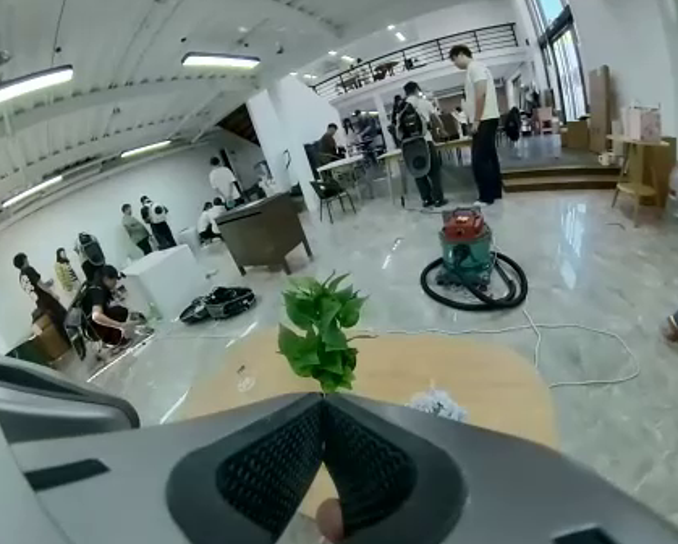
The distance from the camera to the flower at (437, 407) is 40 cm.
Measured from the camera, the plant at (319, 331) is 46 cm away.
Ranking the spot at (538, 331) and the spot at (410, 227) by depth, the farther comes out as the spot at (410, 227).
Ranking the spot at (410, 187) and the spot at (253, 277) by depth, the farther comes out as the spot at (410, 187).
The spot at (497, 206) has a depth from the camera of 248 cm.
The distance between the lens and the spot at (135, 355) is 192 cm.
